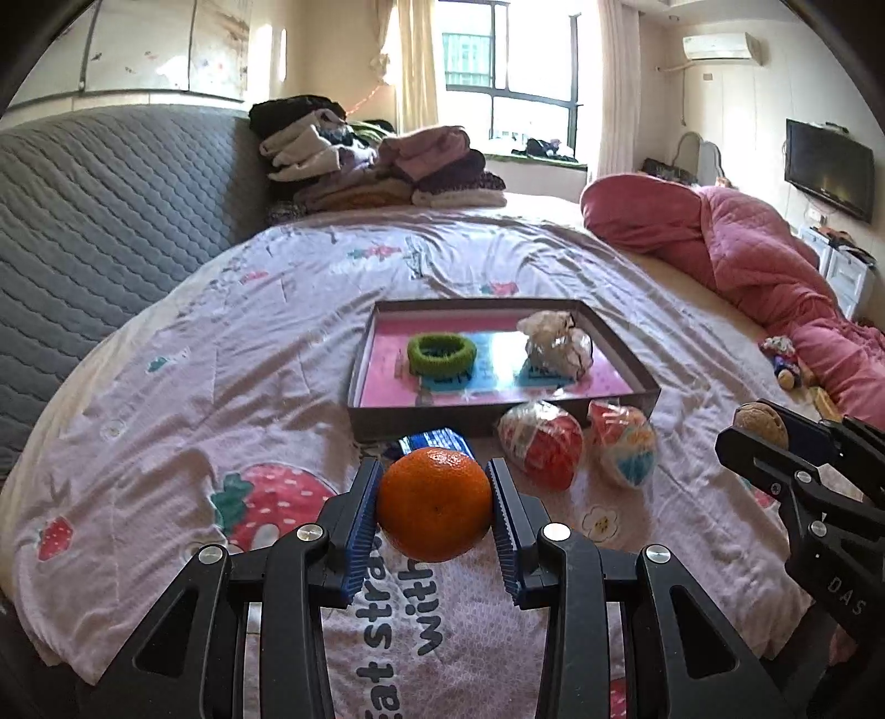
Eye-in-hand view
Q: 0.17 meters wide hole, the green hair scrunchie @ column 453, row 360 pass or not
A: Yes
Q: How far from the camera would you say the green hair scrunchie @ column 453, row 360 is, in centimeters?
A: 35.0 centimeters
